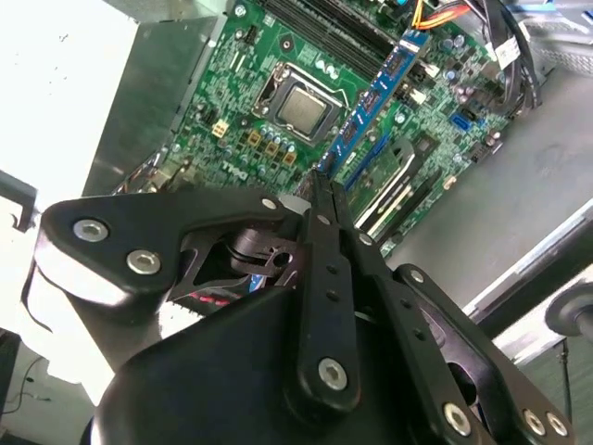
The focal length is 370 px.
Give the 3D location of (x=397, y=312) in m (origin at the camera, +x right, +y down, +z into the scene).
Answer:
(0.025, 0.023, 0.091)

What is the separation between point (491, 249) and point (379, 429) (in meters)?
0.234

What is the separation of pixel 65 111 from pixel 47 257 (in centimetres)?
15.2

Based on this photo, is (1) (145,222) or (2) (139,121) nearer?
(1) (145,222)

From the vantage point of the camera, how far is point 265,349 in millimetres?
72

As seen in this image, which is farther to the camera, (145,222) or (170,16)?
(170,16)

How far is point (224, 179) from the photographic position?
14.10 inches

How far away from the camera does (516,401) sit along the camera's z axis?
8.5 centimetres

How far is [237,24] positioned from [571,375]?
557mm

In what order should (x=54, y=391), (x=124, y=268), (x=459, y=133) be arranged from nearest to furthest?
(x=124, y=268) → (x=459, y=133) → (x=54, y=391)

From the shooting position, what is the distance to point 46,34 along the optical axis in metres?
0.170

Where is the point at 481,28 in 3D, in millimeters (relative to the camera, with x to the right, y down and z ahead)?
(143, -147, 280)

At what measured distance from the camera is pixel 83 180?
207 mm

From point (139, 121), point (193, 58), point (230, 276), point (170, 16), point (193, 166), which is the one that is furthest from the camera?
point (193, 166)

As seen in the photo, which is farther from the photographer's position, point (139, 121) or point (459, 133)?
point (459, 133)

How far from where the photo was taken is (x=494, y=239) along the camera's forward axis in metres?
0.267

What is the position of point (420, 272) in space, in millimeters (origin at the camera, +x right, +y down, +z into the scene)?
(44, 19, 130)

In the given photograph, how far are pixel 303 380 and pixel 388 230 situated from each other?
12.52 inches

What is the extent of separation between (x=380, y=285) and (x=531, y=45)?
27.8 centimetres

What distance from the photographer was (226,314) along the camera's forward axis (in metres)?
0.076

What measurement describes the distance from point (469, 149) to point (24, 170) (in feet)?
1.092

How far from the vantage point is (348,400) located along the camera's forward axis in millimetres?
63

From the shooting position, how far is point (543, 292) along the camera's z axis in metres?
0.205
